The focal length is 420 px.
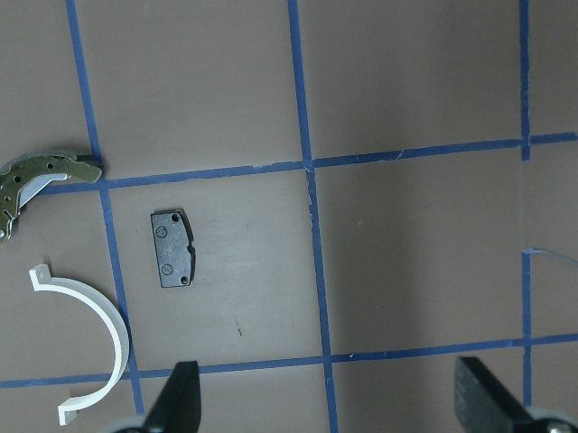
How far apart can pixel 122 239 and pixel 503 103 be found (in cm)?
45.8

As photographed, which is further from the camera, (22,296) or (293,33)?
(22,296)

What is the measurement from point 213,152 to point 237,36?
12.7cm

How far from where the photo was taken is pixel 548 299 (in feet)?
1.613

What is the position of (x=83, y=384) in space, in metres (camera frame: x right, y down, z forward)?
(-0.260, 0.209, 0.522)

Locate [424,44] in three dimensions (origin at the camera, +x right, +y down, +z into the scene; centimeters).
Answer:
(14.3, -18.7, 45.0)

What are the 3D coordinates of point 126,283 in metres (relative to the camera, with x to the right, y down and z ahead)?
(-0.197, 0.078, 0.500)

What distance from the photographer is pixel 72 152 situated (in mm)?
477

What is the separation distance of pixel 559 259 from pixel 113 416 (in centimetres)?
57.5

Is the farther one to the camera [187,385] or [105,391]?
[105,391]

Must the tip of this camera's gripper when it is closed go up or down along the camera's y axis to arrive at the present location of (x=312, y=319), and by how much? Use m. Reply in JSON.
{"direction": "down", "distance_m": 0.065}

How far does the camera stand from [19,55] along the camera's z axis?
0.461m

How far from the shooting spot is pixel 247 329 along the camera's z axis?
0.507m

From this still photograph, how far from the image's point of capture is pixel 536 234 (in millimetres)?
480

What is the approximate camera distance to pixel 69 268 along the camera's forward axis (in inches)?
19.65

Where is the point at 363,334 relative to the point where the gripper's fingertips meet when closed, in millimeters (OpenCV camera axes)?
(74, 82, 344)

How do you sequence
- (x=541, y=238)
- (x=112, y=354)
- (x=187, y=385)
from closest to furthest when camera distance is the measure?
(x=187, y=385) < (x=541, y=238) < (x=112, y=354)

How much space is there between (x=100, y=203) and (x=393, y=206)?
1.108ft

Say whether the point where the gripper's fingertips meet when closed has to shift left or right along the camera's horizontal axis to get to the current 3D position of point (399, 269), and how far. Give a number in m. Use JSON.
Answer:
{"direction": "right", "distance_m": 0.114}

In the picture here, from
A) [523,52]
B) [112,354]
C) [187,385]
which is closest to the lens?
[187,385]

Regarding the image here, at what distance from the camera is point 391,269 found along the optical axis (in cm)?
49.0

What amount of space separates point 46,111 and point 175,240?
0.204 meters

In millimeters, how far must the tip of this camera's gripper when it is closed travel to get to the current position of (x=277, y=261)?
333

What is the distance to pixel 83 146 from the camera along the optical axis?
476mm

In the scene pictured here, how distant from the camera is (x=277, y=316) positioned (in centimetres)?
50.3

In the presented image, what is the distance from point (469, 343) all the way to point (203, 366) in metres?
0.323

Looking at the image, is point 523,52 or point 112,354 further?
point 112,354
